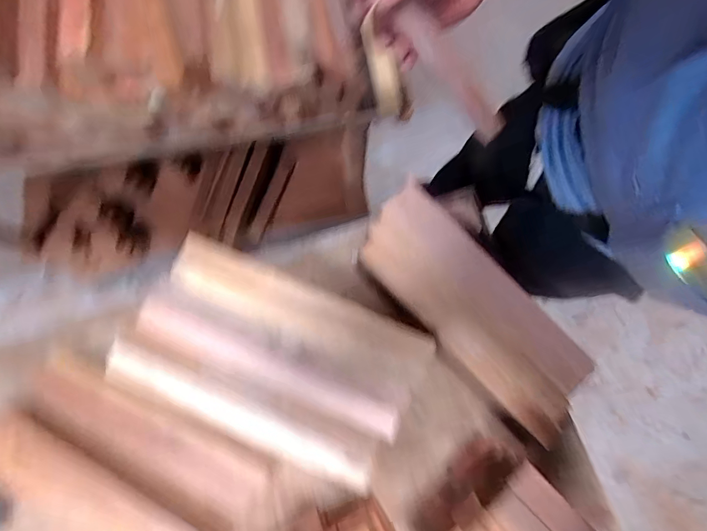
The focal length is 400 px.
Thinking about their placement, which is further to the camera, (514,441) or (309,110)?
(309,110)

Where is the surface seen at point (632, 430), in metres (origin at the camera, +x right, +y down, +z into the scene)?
(0.858, 0.505, 1.231)

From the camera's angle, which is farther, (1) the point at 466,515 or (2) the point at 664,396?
(2) the point at 664,396

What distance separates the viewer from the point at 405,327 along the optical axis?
1.559 ft

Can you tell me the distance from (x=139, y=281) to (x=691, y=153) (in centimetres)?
125.0

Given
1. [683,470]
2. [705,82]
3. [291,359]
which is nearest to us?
[705,82]

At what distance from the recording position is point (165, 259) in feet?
3.836

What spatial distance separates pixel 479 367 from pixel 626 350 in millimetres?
1017

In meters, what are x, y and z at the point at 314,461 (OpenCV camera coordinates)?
(-0.044, 0.219, 0.448)

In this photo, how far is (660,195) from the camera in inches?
10.11

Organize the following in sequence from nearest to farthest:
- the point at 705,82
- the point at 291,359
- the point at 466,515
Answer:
the point at 705,82, the point at 466,515, the point at 291,359

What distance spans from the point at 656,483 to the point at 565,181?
127.5 centimetres

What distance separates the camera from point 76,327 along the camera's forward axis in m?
0.564

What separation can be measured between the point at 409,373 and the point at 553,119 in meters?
0.310

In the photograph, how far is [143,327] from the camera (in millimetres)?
463

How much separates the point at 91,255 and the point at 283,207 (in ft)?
1.723

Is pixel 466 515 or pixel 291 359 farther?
pixel 291 359

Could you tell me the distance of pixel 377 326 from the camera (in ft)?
1.557

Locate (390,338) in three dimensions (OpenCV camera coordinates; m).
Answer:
(0.043, 0.086, 0.470)

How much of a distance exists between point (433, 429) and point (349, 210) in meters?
0.717

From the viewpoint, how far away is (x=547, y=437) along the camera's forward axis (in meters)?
0.471

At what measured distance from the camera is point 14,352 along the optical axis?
552 mm

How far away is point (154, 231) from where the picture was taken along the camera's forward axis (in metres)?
1.123
